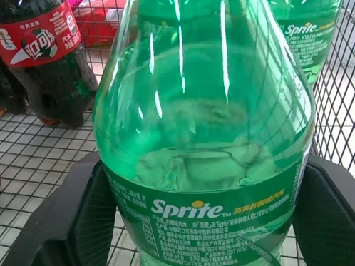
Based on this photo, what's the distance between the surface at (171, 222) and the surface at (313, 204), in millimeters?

39 mm.

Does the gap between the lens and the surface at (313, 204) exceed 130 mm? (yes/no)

No.

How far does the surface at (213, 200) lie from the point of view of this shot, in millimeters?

59 mm.

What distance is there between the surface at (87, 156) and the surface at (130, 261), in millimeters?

112 mm.

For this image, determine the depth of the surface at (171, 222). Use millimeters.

64 mm.

